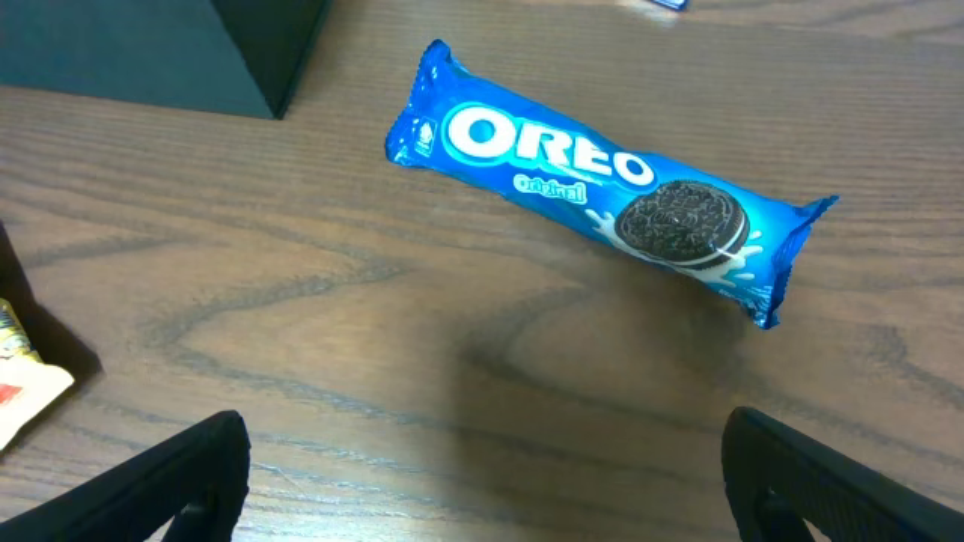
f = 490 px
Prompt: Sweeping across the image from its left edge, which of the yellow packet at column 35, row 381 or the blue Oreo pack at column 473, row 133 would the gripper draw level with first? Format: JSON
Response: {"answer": "the yellow packet"}

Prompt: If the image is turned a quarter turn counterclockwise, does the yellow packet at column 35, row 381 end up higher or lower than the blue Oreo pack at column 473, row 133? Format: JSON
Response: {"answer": "lower"}

